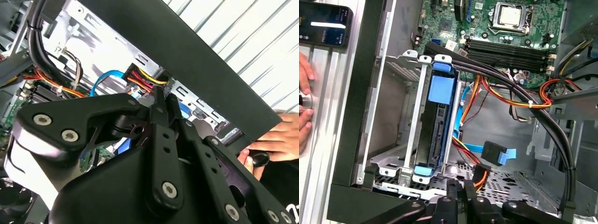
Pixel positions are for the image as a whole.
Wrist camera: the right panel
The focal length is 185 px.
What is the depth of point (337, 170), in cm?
17.4
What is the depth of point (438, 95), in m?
0.185
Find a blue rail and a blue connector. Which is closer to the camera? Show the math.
Blue rail: pixel (439, 87), depth ≈ 18.6 cm
Blue connector: pixel (499, 152), depth ≈ 13.1 cm
Depths: 13.1 < 18.6
Closer: blue connector
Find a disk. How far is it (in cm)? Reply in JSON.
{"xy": [435, 133], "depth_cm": 18.9}
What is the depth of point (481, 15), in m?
0.326
